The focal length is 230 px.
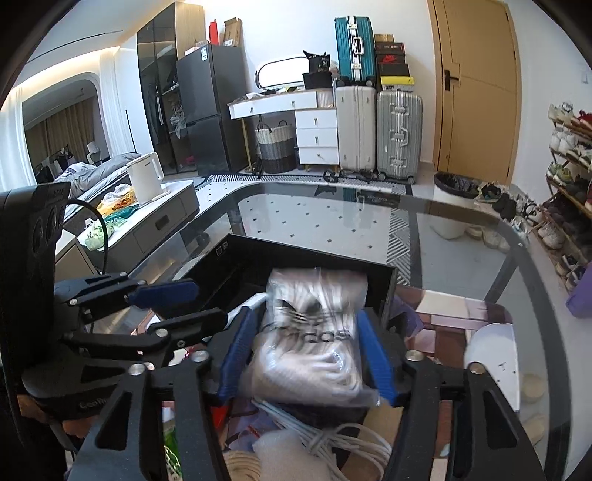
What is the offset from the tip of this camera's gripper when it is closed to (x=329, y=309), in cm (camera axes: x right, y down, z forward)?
(1.2, -0.4, 0.5)

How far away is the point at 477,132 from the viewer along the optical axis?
56.96 inches

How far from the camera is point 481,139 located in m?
1.46

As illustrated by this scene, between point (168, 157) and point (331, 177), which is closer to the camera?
point (331, 177)

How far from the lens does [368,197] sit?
46.0 centimetres

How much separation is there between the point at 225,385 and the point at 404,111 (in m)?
1.76

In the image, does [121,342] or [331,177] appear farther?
[331,177]

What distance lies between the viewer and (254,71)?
171.8 cm

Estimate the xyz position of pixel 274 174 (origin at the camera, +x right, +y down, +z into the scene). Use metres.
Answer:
(-0.298, -0.757, 1.984)

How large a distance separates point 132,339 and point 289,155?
2.08m

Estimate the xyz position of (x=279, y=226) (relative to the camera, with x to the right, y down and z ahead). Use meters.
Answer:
(-0.049, -0.053, 0.401)

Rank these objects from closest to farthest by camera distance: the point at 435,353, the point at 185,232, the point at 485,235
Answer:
the point at 435,353 < the point at 485,235 < the point at 185,232

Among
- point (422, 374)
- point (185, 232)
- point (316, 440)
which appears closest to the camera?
point (422, 374)

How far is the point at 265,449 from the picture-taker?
0.09 metres

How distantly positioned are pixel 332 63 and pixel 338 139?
0.69 m

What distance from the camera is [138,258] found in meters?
0.73

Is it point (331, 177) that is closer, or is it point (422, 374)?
point (422, 374)

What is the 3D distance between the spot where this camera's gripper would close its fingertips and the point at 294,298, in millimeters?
19

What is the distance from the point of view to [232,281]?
24.8 cm

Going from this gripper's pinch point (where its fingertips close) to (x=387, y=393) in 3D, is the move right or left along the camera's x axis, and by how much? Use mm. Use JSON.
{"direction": "right", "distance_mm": 27}

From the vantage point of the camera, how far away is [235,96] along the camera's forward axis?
5.803ft

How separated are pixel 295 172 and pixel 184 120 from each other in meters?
1.46

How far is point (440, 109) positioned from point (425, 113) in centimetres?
15.9

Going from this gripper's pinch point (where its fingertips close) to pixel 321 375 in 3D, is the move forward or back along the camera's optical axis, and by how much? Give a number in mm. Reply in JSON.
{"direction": "back", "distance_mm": 32}

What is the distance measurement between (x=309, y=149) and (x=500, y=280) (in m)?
1.80

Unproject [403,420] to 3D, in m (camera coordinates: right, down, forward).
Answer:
(0.028, 0.049, 0.050)

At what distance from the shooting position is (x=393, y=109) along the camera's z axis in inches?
50.86
